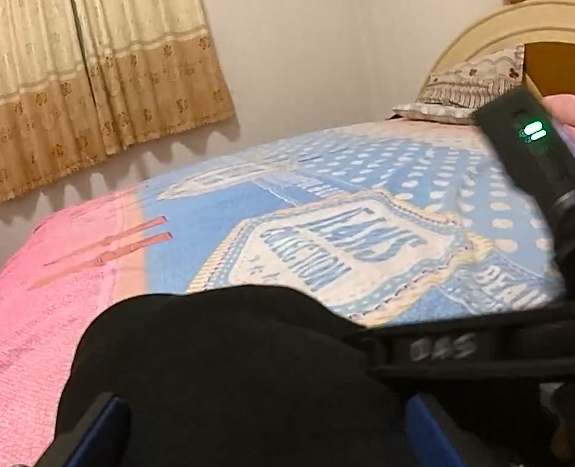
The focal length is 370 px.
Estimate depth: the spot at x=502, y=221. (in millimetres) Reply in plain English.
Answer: Measured from the camera, the spot at x=502, y=221 is 432 mm away.
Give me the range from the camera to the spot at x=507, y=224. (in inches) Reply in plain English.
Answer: Looking through the camera, the spot at x=507, y=224 is about 16.6 in away.
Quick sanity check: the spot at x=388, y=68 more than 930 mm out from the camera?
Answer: yep
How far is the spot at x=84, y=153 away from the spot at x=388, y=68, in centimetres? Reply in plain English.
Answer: Straight-line distance, the spot at x=84, y=153 to the spot at x=388, y=68: 174.7 cm.
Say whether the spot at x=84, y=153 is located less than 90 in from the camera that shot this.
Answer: yep
